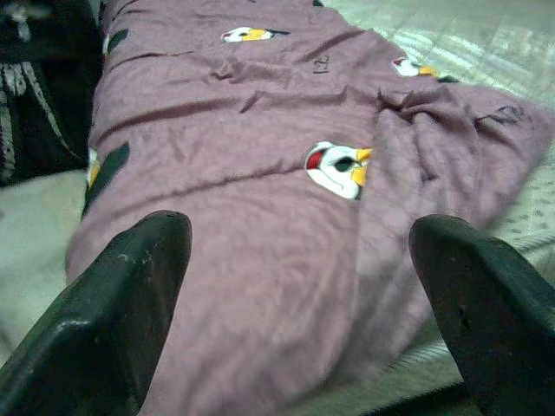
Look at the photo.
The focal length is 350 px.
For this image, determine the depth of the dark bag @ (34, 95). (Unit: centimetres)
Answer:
Estimated at 91.9 cm.
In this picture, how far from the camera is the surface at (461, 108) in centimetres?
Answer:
Roughly 30.3 cm from the viewpoint.
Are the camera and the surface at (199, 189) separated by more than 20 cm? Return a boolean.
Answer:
true
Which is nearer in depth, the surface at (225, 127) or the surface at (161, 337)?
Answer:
The surface at (161, 337) is the nearer one.
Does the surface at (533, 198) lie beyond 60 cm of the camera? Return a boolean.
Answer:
false
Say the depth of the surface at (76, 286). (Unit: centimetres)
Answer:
It's roughly 6.2 cm from the lens.
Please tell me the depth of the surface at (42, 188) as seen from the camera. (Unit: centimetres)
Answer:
About 101.3 cm from the camera.
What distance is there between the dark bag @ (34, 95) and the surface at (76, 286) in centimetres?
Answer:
About 109.3 cm.
